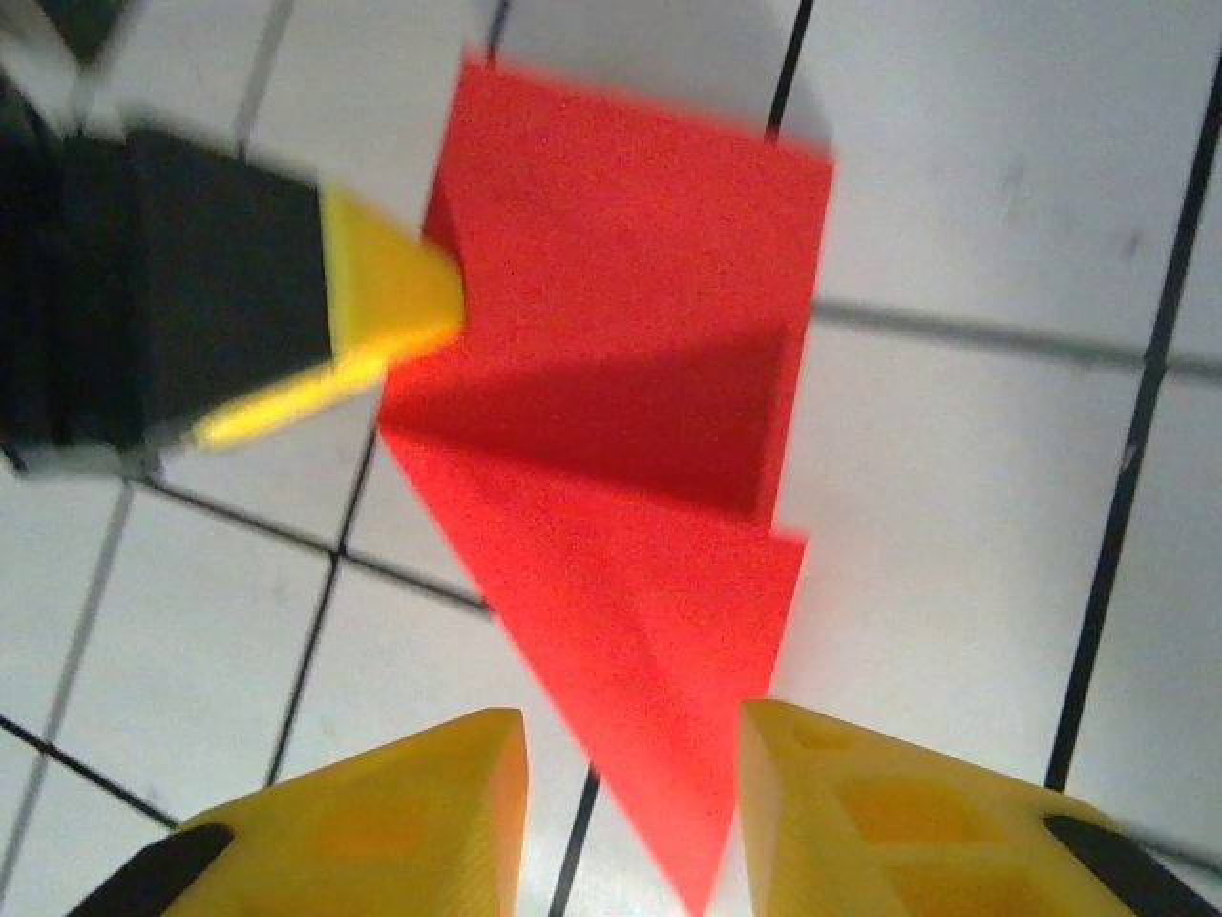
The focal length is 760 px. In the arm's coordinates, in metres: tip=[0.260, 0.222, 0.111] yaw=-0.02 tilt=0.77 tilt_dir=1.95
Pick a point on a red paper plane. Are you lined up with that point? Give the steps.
Red paper plane: pixel (592, 447)
Spot straight below the gripper: (765, 694)
Gap right in the picture ~ -0.037 m
Gap up in the picture ~ 0.060 m
Picture right, in the arm's axes = (cos(yaw), sin(yaw)) = (cos(-0.02), sin(-0.02)) = (1.000, -0.020)
Picture up, in the arm's axes = (-sin(yaw), cos(yaw)) = (0.020, 1.000)
Move = gap right * picture right + gap up * picture up = -0.037 * (1.000, -0.020) + 0.060 * (0.020, 1.000) = (-0.036, 0.061) m
Target = tip + move = (0.260, 0.222) + (-0.036, 0.061) = (0.224, 0.283) m
Distance to move = sqrt((-0.036)**2 + 0.061**2) = 0.071 m
Lined up (within 0.02 m)? 0.071 >= 0.02, so no
